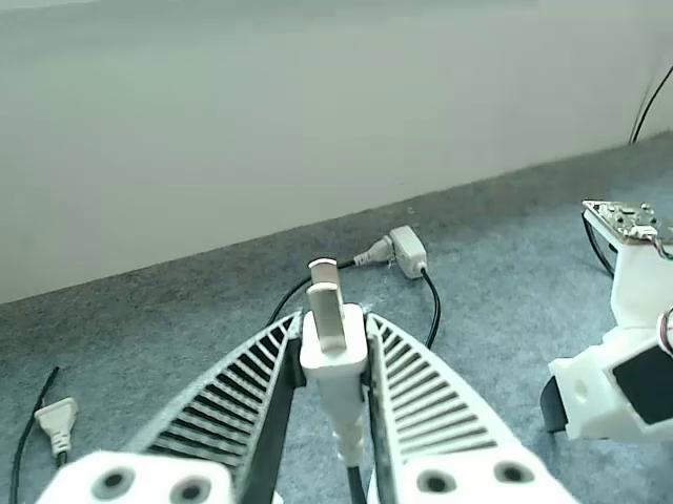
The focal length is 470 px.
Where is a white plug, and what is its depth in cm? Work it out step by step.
Position in the image: (410, 251)
Edges: (396, 256), (423, 247)
Span in the image = sqrt((423 - 396)^2 + (256 - 247)^2) = 28 px
True span ≈ 2.7 cm
Depth = focal length * true span / span in the image = 470 * 2.7 / 28 = 45.3 cm
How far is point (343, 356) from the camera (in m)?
0.12
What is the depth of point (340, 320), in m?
0.12
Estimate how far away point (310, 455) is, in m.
0.29
